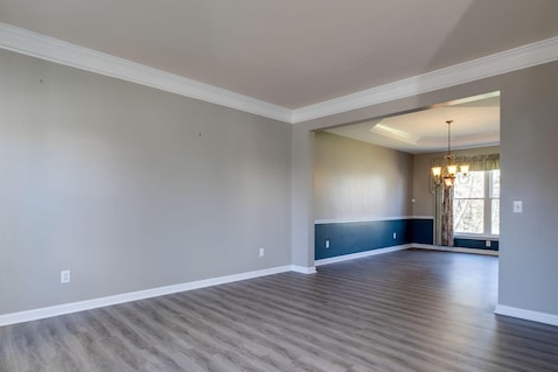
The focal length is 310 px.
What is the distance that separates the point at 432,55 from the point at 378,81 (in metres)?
0.78

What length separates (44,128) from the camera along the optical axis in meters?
2.95

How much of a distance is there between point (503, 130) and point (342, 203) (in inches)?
136

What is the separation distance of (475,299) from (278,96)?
372 cm

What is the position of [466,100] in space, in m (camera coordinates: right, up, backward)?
(2.15, 0.97, -3.88)

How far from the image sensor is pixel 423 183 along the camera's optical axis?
8884 mm

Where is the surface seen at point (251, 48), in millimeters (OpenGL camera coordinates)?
(-293, 1393, -3267)

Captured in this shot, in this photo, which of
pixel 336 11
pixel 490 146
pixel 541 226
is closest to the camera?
pixel 336 11

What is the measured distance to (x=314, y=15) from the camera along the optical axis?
2751 millimetres

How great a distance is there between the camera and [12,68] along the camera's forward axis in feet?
9.26

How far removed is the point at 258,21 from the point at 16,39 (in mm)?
2255

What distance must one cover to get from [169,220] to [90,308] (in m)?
1.27

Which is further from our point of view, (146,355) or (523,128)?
(523,128)

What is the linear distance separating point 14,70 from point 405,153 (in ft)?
27.6

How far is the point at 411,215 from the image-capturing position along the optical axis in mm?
8947

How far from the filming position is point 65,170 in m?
3.04

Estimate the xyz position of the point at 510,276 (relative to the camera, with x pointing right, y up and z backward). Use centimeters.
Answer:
(235, -94, -333)

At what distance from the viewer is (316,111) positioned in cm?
519

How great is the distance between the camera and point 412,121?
6.05 metres

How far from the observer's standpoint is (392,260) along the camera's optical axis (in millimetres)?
6655

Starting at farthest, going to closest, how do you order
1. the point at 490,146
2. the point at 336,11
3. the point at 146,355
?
the point at 490,146
the point at 336,11
the point at 146,355

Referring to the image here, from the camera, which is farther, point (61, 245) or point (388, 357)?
point (61, 245)
